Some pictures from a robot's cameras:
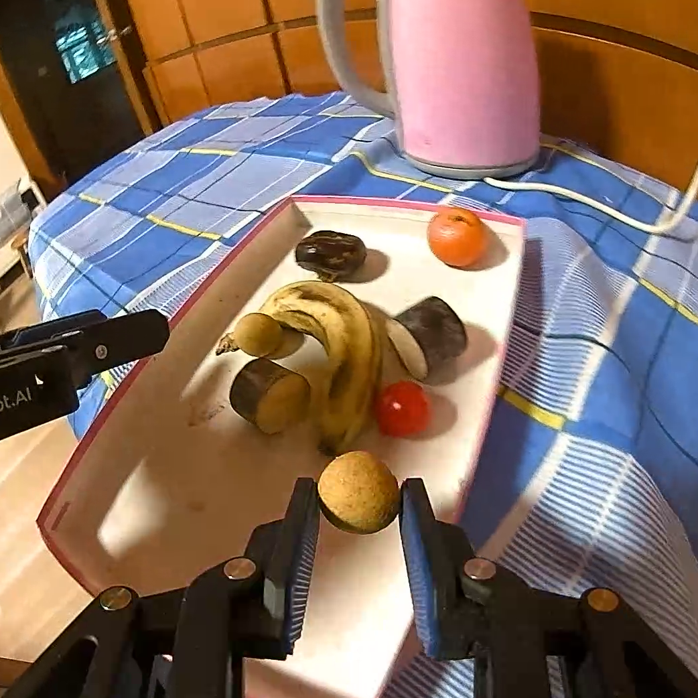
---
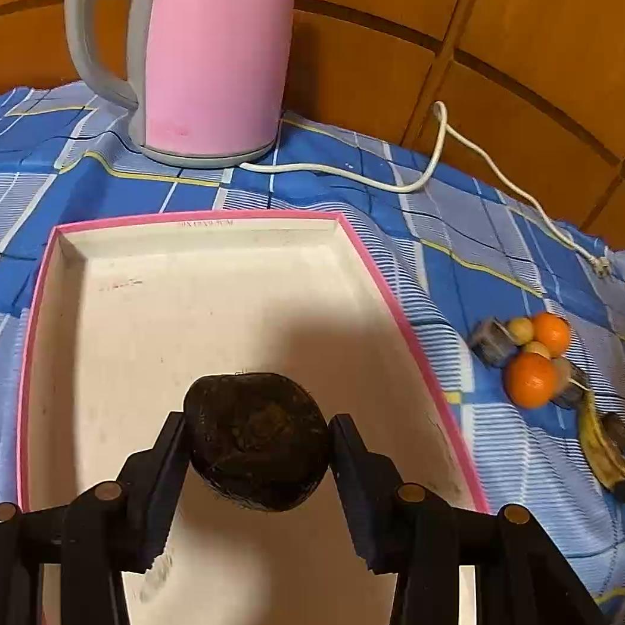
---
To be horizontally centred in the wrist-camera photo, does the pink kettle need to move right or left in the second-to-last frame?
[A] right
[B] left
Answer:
B
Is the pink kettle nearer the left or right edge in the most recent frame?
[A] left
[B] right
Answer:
A
